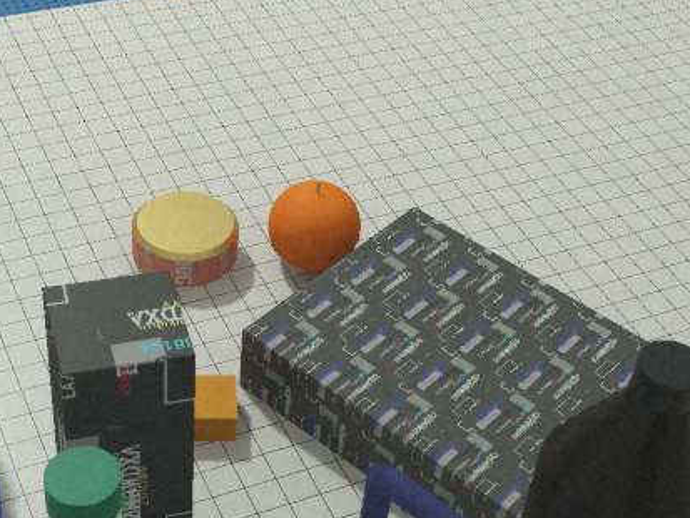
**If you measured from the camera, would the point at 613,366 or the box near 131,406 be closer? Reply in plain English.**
The box near 131,406.

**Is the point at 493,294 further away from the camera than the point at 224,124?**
no

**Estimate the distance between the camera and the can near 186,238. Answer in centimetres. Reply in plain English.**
The camera is 102.9cm from the can near 186,238.

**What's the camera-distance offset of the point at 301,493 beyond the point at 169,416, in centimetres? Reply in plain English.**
It's 17.5cm deeper.

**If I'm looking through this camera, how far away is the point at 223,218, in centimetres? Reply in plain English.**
105.1cm.

